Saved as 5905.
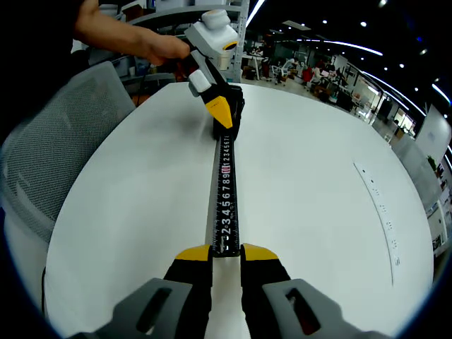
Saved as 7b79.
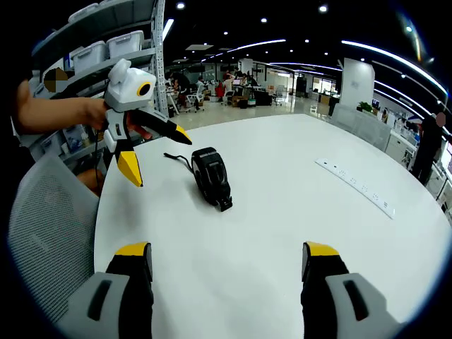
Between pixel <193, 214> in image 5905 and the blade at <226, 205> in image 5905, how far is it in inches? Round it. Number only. 2
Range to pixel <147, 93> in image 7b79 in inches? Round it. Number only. 7
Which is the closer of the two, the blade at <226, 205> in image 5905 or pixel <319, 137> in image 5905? blade at <226, 205> in image 5905
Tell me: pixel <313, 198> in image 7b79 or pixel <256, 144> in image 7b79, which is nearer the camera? pixel <313, 198> in image 7b79
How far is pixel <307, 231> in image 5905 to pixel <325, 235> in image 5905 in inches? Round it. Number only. 1
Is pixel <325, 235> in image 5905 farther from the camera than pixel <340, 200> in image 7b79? no
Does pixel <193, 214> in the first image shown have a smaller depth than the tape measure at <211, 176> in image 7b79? yes
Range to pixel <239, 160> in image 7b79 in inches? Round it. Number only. 15
